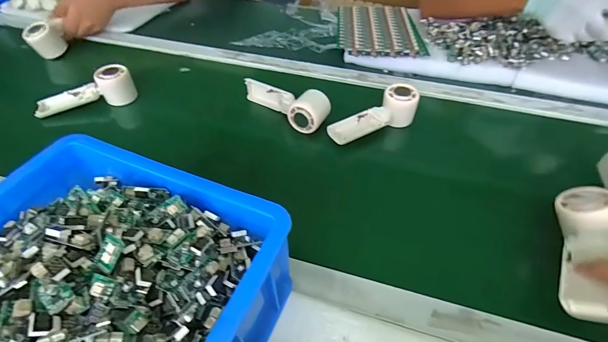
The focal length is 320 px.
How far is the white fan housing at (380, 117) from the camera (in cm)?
53.8
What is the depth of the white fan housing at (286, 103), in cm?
56.8
